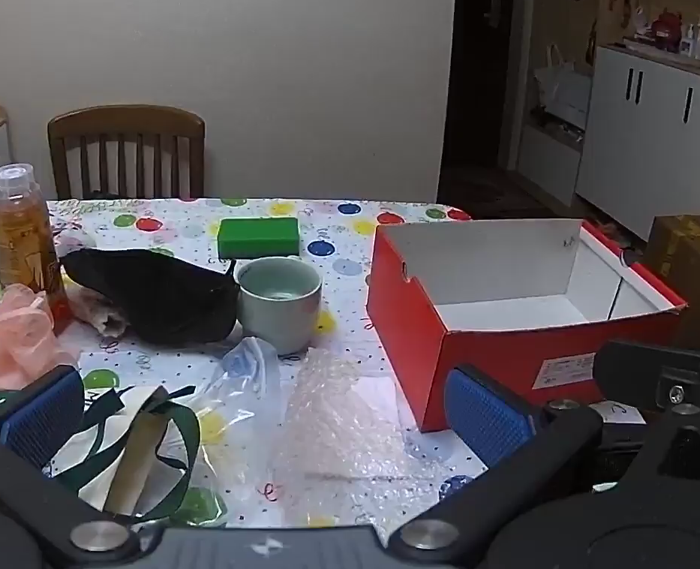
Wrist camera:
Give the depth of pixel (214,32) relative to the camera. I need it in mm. 1298mm
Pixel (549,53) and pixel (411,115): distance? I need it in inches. 74.8in
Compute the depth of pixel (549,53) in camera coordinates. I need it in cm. 292.5cm
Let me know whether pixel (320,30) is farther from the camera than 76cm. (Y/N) Y
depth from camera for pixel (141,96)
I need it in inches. 52.3in
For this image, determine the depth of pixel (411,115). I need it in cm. 154.4cm
